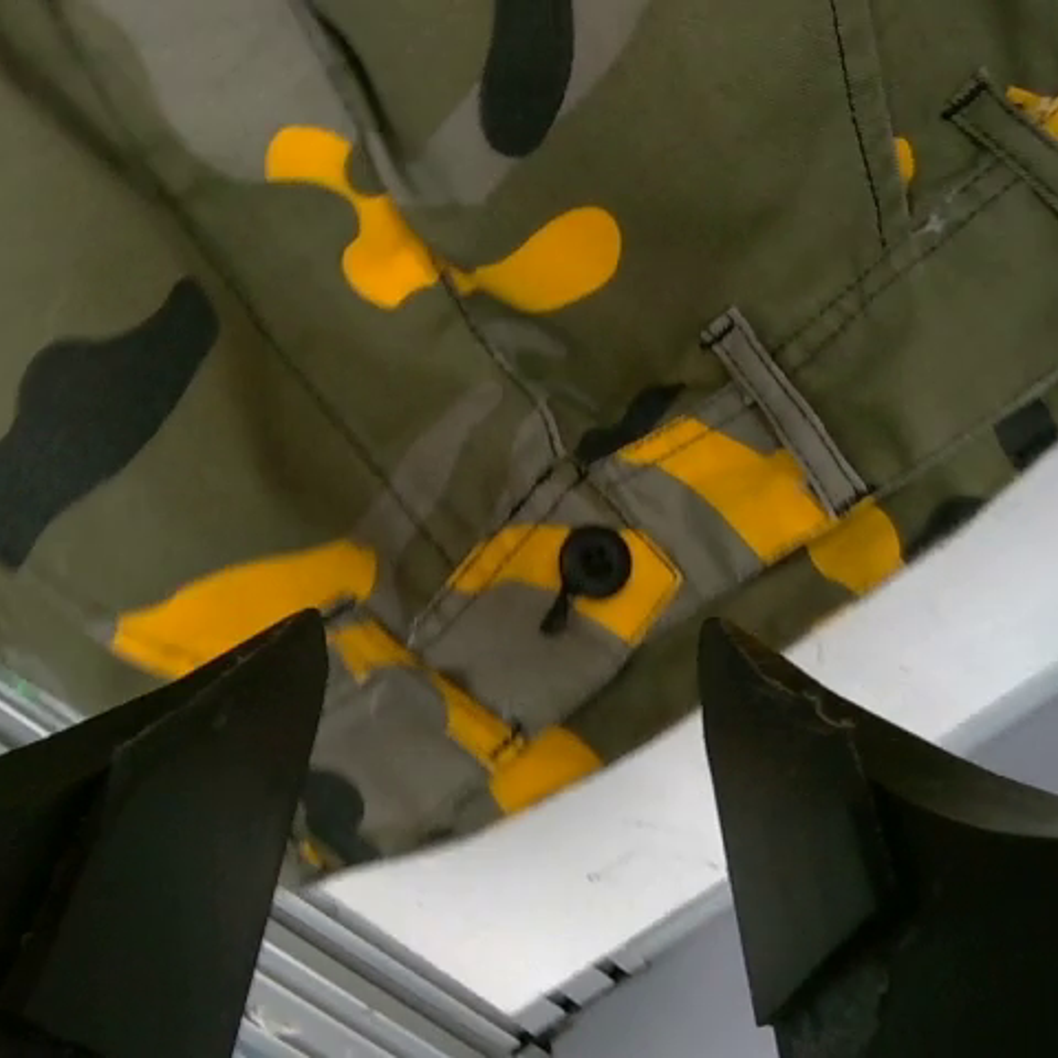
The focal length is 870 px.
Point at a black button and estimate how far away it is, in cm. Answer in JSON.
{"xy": [594, 560], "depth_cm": 20.6}
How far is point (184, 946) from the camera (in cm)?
9.2
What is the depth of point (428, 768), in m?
0.207
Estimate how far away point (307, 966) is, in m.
0.344
